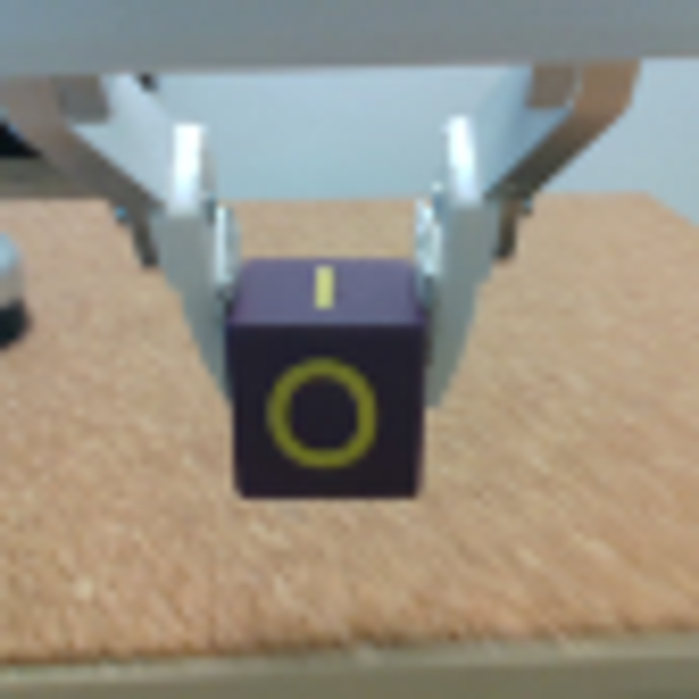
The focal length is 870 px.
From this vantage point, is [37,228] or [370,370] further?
[37,228]

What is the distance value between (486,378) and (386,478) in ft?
0.57

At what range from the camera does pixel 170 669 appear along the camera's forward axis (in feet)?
0.69

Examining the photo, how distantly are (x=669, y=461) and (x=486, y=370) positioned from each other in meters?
0.09

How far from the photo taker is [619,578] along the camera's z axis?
0.24m

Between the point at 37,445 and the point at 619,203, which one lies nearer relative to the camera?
the point at 37,445

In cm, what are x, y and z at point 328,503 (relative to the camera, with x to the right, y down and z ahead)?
(-0.9, 4.7, 27.0)

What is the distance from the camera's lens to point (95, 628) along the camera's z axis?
0.22 m

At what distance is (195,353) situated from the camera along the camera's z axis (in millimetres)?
373

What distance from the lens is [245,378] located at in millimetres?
176

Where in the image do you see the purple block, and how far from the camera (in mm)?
(328, 386), 177 mm

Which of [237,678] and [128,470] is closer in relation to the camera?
[237,678]

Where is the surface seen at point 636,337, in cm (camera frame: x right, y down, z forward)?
(12.5, -0.6, 39.3)

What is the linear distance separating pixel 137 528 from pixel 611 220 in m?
0.41

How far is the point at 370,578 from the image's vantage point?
0.24m

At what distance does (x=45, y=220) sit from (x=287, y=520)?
0.37 meters

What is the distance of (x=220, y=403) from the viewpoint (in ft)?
1.09

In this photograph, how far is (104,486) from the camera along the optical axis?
0.917 feet
